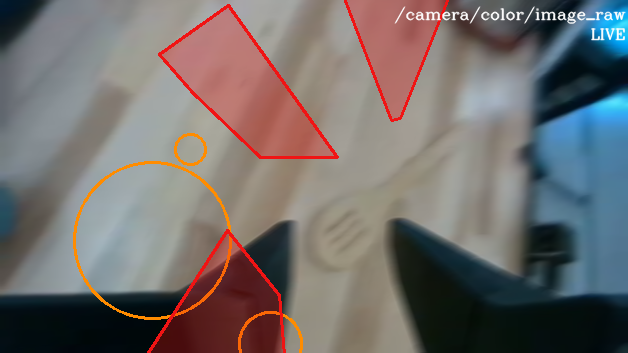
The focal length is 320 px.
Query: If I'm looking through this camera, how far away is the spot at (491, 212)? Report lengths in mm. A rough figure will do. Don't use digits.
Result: Four hundred twenty-five millimetres.
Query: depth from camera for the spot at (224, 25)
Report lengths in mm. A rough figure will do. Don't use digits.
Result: Three hundred fifty-three millimetres.
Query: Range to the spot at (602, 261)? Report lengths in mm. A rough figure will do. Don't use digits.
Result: One thousand seven hundred ninety-two millimetres.
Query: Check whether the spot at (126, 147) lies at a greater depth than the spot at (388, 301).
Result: No.
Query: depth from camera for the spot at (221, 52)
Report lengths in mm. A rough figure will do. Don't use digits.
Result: Three hundred forty-three millimetres.
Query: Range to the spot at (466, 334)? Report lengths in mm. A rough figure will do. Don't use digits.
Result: Sixty-three millimetres.
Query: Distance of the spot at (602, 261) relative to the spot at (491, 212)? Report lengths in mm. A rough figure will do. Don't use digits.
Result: Two thousand two millimetres.
